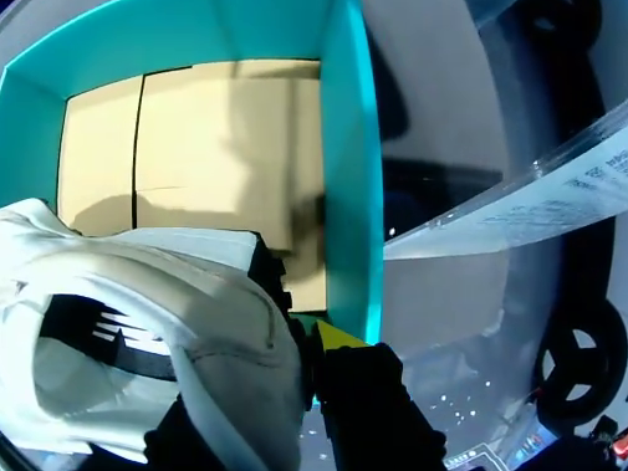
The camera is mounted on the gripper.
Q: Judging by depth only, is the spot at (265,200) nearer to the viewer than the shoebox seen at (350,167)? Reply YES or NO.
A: NO
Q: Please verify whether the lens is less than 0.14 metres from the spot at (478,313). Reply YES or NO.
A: NO
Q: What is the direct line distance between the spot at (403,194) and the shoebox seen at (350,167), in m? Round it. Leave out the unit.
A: 0.14
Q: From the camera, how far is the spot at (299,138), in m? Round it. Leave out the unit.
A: 0.26
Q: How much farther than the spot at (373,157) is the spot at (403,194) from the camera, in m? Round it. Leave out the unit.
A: 0.15
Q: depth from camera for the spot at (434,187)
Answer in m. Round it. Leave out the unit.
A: 0.29
